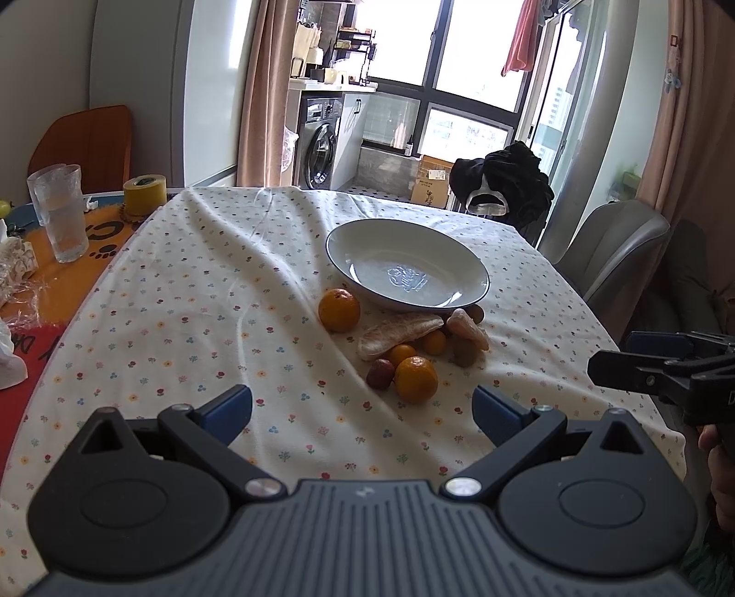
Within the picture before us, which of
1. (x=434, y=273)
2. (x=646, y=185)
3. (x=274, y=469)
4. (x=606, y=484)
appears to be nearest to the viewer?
(x=606, y=484)

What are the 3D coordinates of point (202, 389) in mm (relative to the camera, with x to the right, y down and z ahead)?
(-136, 70, 260)

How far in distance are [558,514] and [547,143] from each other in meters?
2.223

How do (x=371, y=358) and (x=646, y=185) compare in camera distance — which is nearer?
(x=371, y=358)

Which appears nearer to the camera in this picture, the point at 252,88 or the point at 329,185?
the point at 252,88

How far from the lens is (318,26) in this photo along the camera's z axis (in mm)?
2138

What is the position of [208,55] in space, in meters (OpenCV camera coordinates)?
(-0.493, -0.800, 0.786)

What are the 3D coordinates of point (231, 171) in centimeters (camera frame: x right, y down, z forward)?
(-52.3, -53.4, 121.0)

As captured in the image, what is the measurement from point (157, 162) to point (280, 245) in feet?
2.674

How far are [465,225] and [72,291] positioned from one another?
26.76 inches

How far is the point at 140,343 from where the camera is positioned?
0.277 m

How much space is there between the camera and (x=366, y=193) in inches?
111.82

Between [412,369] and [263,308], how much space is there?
173mm

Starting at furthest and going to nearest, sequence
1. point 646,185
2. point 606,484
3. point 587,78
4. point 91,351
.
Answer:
1. point 587,78
2. point 646,185
3. point 91,351
4. point 606,484

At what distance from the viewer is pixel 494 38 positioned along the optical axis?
78.09 inches

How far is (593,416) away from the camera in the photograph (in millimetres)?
301

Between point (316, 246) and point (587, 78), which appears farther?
point (587, 78)

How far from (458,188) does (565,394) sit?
120.1 centimetres

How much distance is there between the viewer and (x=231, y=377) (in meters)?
0.276

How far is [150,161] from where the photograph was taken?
0.905 meters

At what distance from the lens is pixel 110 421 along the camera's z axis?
70mm

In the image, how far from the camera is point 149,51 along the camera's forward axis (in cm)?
68.5

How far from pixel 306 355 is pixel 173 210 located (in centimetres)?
37.0
